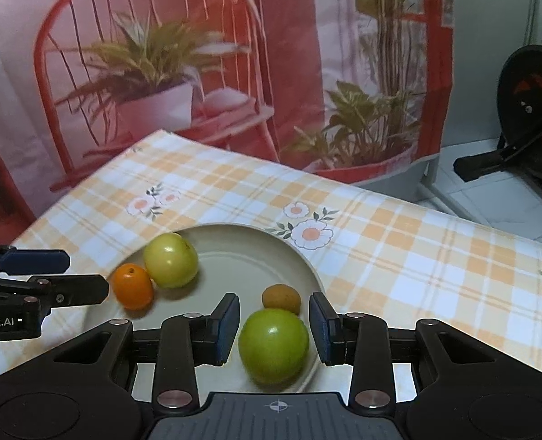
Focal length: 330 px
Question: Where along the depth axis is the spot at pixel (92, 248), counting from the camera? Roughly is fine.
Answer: 35 cm.

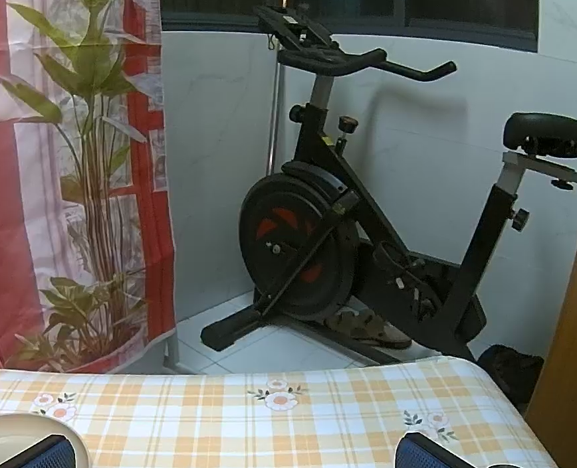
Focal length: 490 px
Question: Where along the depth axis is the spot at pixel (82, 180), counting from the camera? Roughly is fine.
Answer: 95 cm.

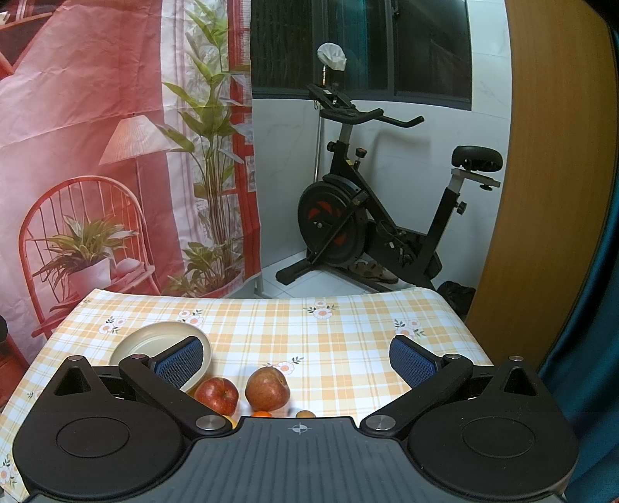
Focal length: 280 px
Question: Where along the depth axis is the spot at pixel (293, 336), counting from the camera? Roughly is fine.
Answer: 54 cm.

